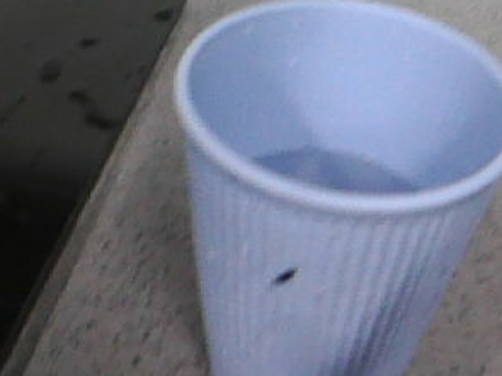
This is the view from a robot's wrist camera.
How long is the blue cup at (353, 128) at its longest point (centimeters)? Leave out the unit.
12
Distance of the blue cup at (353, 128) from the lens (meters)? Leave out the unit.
0.25
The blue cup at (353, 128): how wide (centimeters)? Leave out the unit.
7
